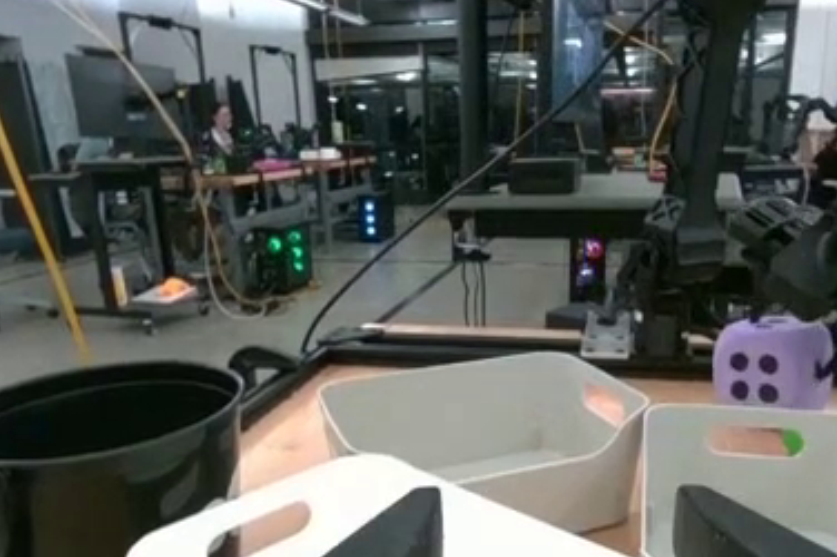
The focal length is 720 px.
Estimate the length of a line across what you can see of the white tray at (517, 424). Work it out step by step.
Actual size ≈ 20.0 cm
Edge pixels: (365, 377), (634, 464)
Apparent size = √((634 − 365)² + (464 − 377)²) = 283 px
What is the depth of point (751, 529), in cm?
8.7
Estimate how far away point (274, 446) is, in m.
0.617
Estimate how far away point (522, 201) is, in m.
1.209
